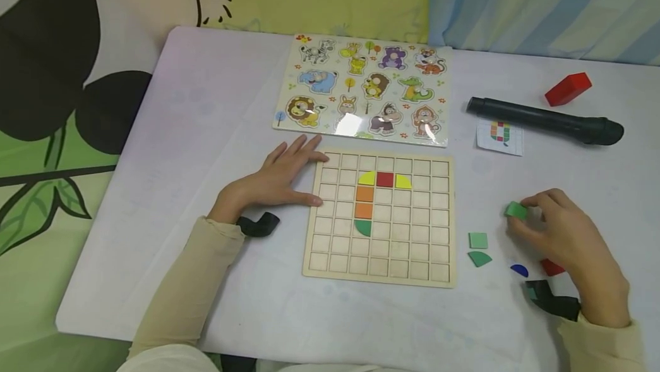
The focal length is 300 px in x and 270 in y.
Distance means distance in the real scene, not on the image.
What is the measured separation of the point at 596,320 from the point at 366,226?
0.288 m

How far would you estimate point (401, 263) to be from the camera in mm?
432

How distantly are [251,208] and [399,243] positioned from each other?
0.227 m

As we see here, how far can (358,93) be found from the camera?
512mm

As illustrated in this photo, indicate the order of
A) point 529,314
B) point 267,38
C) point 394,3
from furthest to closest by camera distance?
point 267,38 → point 394,3 → point 529,314

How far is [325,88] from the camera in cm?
51.7

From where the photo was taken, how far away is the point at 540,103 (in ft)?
1.635

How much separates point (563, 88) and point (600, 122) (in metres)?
0.084

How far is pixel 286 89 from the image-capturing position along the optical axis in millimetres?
522

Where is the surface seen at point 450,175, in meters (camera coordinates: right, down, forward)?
(0.191, -0.019, 0.461)

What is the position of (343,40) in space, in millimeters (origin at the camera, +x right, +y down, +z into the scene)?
(25, -301, 542)

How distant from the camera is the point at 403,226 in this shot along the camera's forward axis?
0.445 m

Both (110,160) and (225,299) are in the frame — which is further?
(110,160)

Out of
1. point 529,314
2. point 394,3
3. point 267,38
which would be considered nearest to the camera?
point 529,314

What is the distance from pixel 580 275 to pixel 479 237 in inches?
4.89

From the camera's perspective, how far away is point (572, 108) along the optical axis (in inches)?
19.52

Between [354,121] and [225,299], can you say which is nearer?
[225,299]

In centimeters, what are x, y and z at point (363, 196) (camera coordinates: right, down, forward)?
(5.3, 1.8, 46.0)

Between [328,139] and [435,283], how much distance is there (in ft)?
0.959

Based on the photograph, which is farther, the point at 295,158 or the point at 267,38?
the point at 267,38

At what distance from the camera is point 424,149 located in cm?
47.8

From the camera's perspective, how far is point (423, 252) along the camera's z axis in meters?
0.432

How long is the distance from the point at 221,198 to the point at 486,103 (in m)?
0.442
